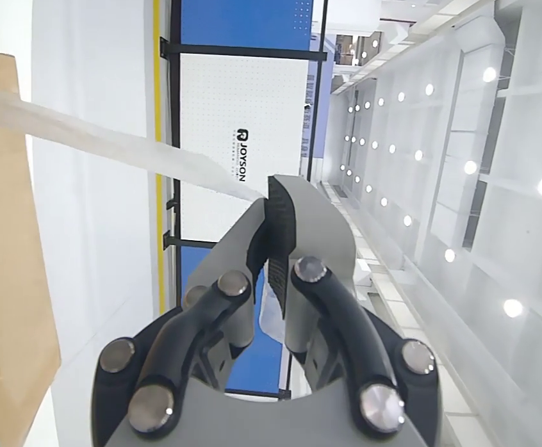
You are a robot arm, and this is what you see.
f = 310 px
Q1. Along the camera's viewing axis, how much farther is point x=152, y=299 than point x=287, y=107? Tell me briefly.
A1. Something like 33 centimeters.

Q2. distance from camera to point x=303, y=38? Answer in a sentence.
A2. I'd say 201 centimeters.

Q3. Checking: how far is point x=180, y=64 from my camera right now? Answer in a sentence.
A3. It's 214 centimeters away.

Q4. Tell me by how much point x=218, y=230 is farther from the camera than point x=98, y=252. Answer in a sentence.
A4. Point x=218, y=230 is farther by 77 centimeters.

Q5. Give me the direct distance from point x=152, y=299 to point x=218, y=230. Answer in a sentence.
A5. It's about 71 centimeters.

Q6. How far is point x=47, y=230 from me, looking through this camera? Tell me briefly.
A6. Close to 137 centimeters.

